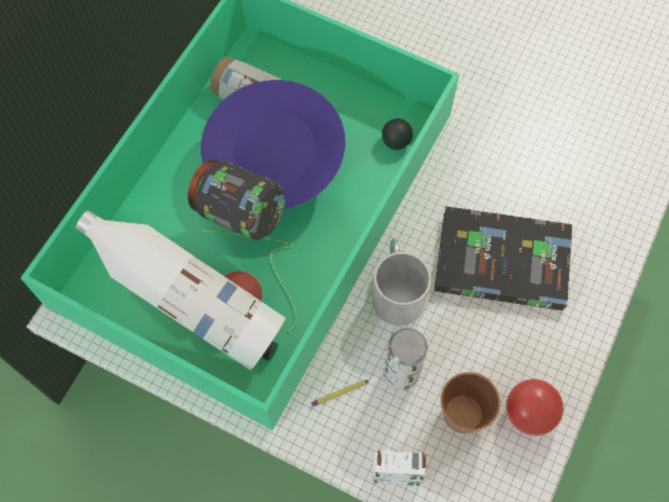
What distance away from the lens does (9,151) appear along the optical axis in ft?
5.103

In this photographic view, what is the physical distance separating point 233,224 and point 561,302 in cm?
49.9

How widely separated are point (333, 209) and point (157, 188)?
28.6 cm

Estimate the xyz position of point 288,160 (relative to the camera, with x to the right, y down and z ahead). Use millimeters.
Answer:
(-72, -142, 1402)

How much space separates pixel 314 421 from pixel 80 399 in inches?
44.15

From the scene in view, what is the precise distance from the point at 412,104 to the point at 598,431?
1.102m

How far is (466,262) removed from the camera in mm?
1373

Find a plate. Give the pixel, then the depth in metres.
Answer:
(278, 136), 1.417 metres

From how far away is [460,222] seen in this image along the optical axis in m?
1.399

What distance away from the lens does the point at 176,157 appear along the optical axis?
4.825ft

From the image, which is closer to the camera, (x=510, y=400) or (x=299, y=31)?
(x=510, y=400)

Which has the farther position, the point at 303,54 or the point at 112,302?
the point at 303,54

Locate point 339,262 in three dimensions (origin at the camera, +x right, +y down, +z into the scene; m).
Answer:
(0.008, 0.017, 1.396)

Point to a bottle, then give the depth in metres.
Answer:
[183,288], 1.211 metres

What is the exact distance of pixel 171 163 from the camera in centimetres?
146.6

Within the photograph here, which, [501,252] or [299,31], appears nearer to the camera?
[501,252]

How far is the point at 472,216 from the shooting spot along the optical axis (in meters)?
1.403

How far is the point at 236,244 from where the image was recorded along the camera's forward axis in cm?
140.9

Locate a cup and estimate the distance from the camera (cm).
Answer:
(470,402), 130.8 cm

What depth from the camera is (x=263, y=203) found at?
1.261 metres

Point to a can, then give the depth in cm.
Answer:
(405,358), 120.0 cm
